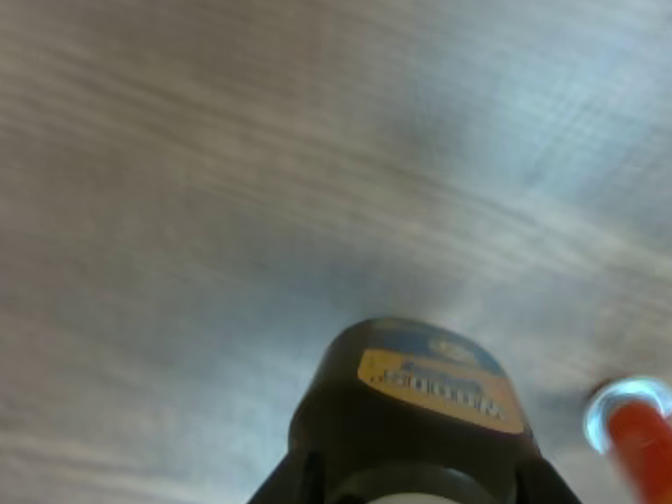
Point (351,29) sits 215 mm from the camera.
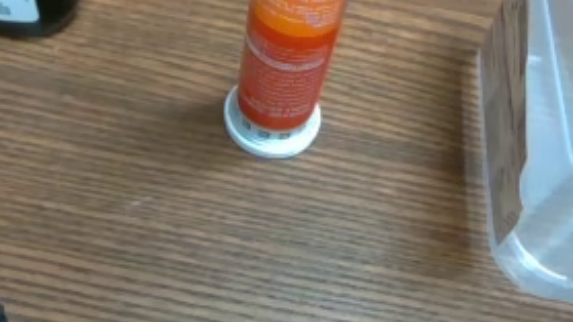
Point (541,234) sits 191 mm from the camera.
